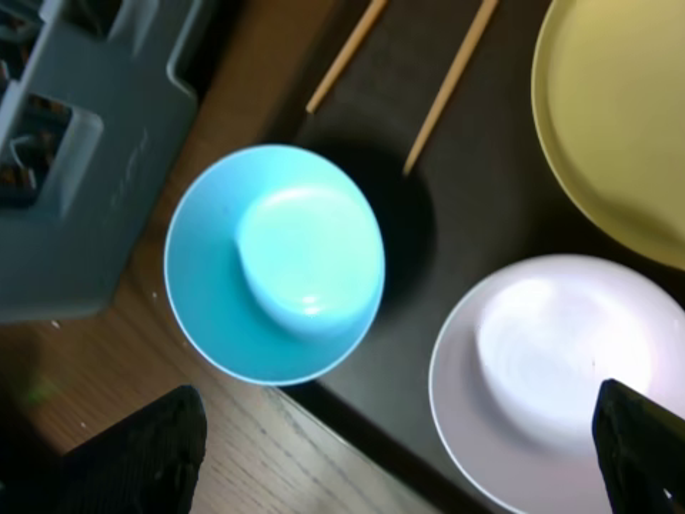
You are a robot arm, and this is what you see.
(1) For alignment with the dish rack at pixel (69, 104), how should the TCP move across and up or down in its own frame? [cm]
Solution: 15.5 cm to the left / 4.5 cm up
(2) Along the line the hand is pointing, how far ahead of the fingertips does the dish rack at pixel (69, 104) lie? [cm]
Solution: 15.7 cm
